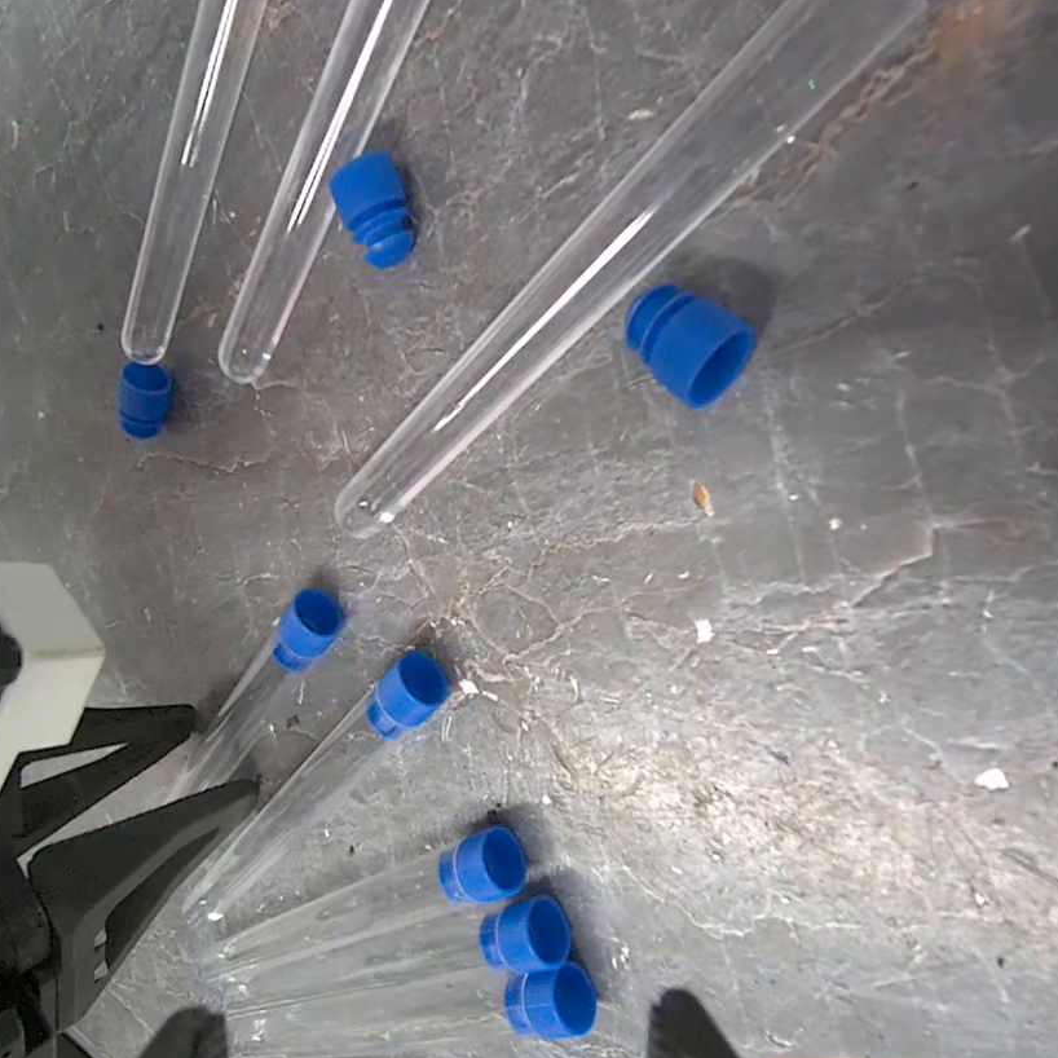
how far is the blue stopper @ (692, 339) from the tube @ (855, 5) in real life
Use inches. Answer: 2.0 inches
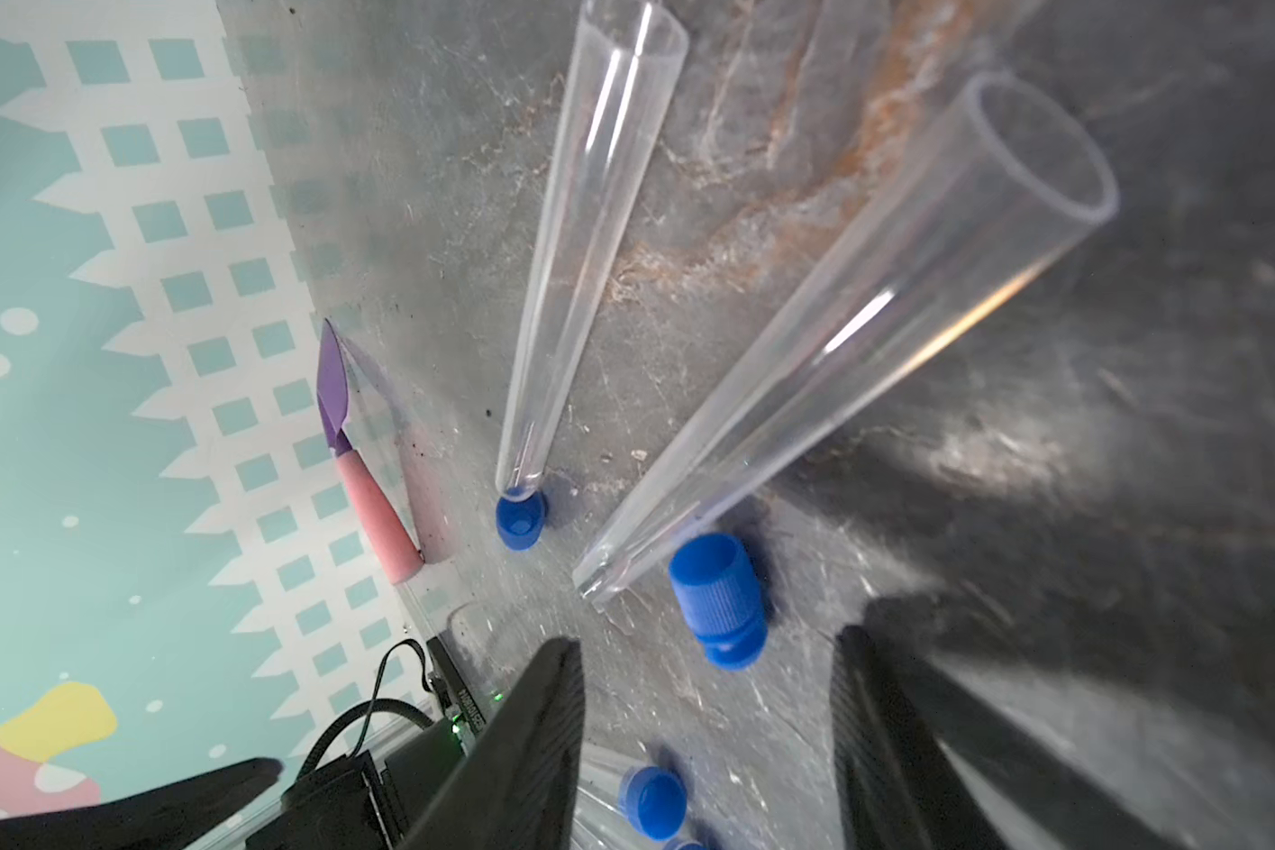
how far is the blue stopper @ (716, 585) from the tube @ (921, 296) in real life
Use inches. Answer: 2.4 inches
